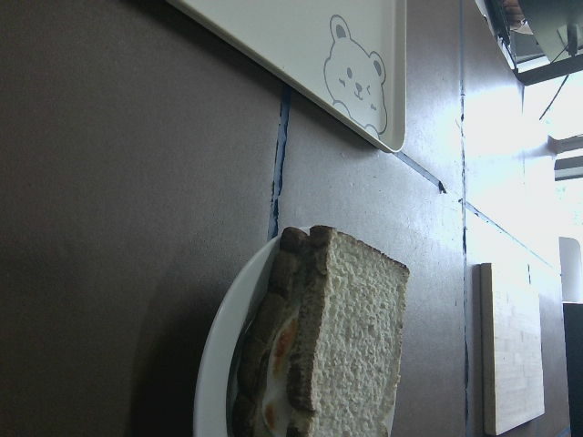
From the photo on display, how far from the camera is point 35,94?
187mm

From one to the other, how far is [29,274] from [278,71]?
204mm

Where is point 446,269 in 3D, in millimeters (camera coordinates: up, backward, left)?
(-63, -542, -198)

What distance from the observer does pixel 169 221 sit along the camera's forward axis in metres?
0.233

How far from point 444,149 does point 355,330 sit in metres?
0.400

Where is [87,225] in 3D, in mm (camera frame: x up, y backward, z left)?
(-2, -199, 96)

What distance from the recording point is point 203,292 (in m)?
0.246

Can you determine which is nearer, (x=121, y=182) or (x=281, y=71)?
(x=121, y=182)

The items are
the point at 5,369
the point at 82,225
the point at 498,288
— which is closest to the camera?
the point at 5,369

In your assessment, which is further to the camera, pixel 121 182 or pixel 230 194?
pixel 230 194

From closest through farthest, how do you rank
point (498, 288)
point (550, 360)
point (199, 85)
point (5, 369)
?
point (5, 369) < point (199, 85) < point (498, 288) < point (550, 360)

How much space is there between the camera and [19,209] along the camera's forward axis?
0.584ft

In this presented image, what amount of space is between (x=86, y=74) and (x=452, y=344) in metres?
0.498

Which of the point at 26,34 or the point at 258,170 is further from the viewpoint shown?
the point at 258,170

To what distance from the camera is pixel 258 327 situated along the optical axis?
0.765 ft

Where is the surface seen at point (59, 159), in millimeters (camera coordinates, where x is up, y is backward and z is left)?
(28, -192, 106)

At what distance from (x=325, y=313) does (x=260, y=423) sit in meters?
0.065

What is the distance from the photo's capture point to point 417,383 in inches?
17.66

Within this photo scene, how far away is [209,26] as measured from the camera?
0.852 feet

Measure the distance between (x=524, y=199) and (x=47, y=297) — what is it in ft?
3.154

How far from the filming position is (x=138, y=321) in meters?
0.213

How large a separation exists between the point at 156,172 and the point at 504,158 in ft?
2.527

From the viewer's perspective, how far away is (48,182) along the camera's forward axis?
0.616 feet
